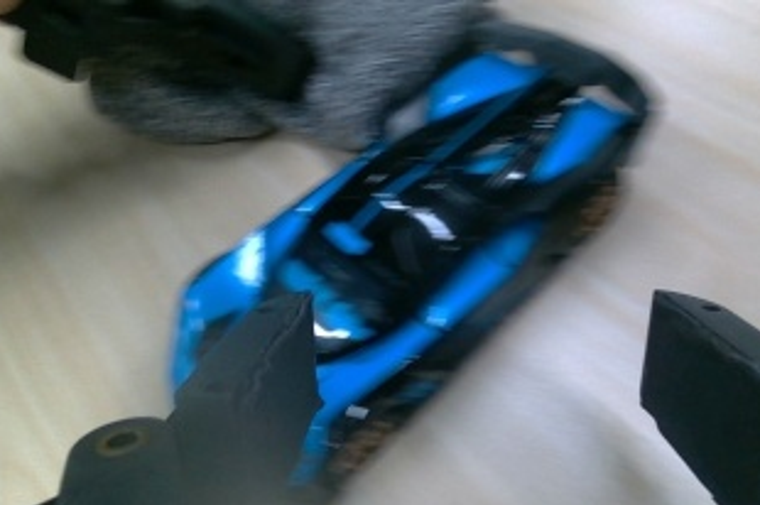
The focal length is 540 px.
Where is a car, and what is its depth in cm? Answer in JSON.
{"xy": [427, 239], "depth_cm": 13.2}
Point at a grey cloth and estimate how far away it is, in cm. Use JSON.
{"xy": [381, 42], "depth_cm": 17.6}
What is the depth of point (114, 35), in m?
0.15
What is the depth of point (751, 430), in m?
0.07
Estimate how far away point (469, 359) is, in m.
0.14
